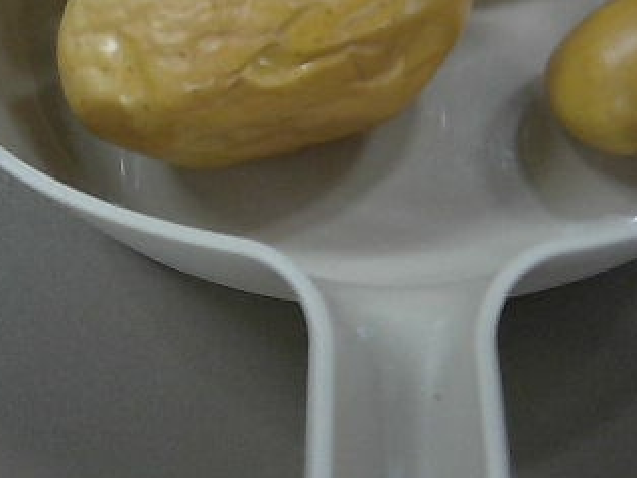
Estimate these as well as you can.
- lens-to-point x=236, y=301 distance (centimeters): 22.6
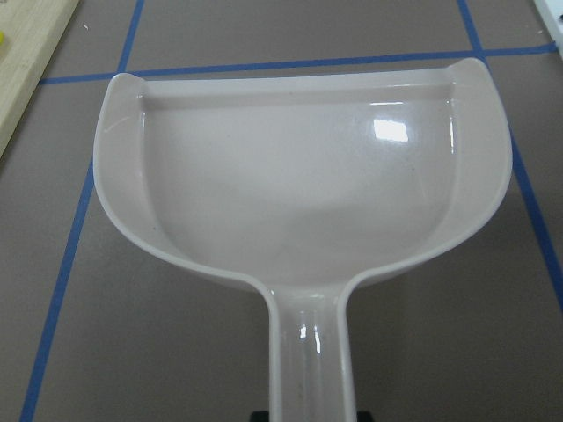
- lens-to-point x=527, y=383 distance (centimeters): 27.6
